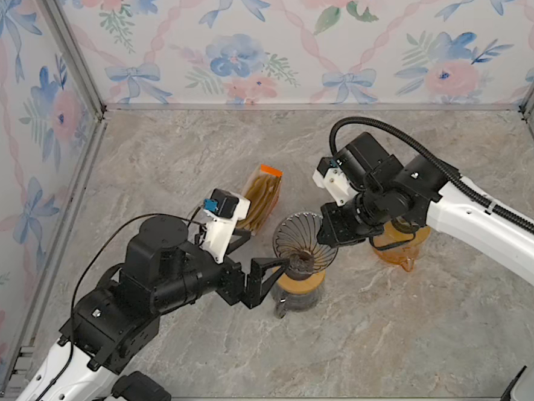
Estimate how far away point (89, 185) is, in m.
1.103
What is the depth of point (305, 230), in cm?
79.6
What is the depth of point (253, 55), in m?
1.159
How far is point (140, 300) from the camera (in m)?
0.530
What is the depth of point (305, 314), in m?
0.885
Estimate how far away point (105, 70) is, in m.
1.190
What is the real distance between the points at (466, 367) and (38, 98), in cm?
103.5
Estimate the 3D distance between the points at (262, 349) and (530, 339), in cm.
50.9
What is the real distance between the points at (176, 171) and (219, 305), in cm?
36.2
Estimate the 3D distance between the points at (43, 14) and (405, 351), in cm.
104.3
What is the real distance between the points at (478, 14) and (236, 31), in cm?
58.1
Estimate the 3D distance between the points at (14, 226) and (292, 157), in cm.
62.4
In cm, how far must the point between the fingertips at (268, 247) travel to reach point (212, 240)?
11.4
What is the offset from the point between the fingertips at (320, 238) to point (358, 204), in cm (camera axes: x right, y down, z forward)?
4.8, -7.4, -12.0
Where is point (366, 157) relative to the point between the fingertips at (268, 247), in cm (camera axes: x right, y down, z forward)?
13.9, -14.0, -7.0
